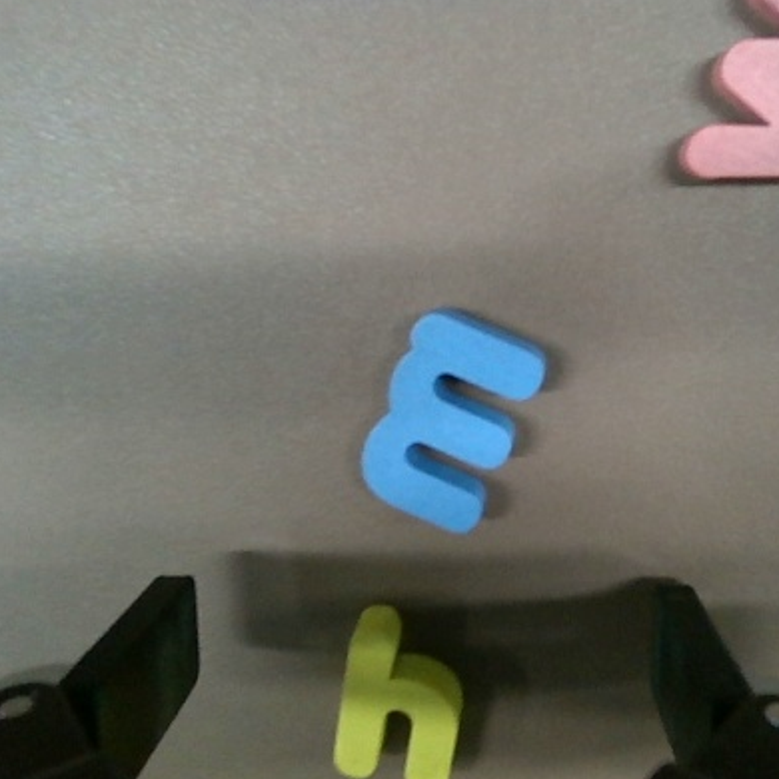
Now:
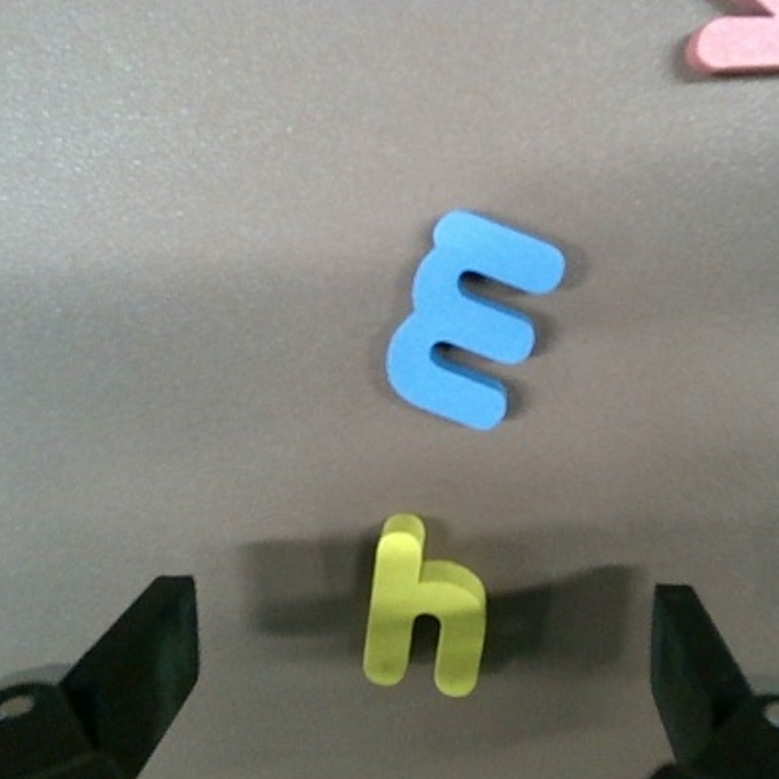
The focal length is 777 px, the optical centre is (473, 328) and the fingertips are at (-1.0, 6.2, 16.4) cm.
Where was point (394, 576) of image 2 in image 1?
[365, 671]
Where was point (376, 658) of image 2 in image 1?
[347, 749]
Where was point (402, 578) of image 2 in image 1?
[374, 672]
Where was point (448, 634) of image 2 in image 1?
[419, 733]
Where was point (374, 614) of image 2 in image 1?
[344, 707]
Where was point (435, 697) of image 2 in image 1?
out of view
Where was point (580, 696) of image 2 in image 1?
out of view
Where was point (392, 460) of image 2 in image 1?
[368, 552]
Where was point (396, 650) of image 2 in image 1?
[367, 744]
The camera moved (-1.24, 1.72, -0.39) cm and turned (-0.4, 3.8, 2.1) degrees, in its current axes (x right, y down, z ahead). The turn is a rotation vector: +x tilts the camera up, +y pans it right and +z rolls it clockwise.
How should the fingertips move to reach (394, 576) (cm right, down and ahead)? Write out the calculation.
Match in image 1: (365, 671)
Lens distortion: small
With the camera's turn undone = (365, 671) rotated by (0.4, -3.8, -2.1) degrees = (325, 673)
Disparity in y = 673 − 576 = 97 px
Pixels from centre = 673 − 328 = 345 px
Depth = (focal length × move down − pixels from centre × move ahead) ÷ disparity = (777 × 1.72 − 345 × (-0.39)) ÷ 97 = (1336.44 − (-134.55)) ÷ 97 = 1470.99 ÷ 97 = 15.2 cm
Right of the camera = (x − centre x) × depth ÷ focal length = (394 − 473) × 15.2 ÷ 777 = -1.5 cm
Down from the camera = (y − centre y) × depth ÷ focal length = (576 − 328) × 15.2 ÷ 777 = 4.9 cm
From the fingertips = (right, down, depth) − fingertips = (-1.5, 4.9, 15.2) − (-1.0, 6.2, 16.4) = (-0.5, -1.3, -1.2) cm
Between the fingers? maybe
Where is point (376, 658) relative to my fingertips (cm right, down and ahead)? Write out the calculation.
Match in image 1: (347, 749)
Lens distortion: small
With the camera's turn undone = (347, 749) rotated by (0.4, -3.8, -2.1) degrees = (310, 752)
Disparity in y = 752 − 658 = 94 px
Pixels from centre = 752 − 328 = 424 px
Depth = (focal length × move down − pixels from centre × move ahead) ÷ disparity = (777 × 1.72 − 424 × (-0.39)) ÷ 94 = (1336.44 − (-165.36)) ÷ 94 = 1501.8 ÷ 94 = 16.0 cm
Right of the camera = (x − centre x) × depth ÷ focal length = (376 − 473) × 16.0 ÷ 777 = -2.0 cm
Down from the camera = (y − centre y) × depth ÷ focal length = (658 − 328) × 16.0 ÷ 777 = 6.8 cm
From the fingertips = (right, down, depth) − fingertips = (-2.0, 6.8, 16.0) − (-1.0, 6.2, 16.4) = (-1.0, 0.6, -0.4) cm
Between the fingers? yes
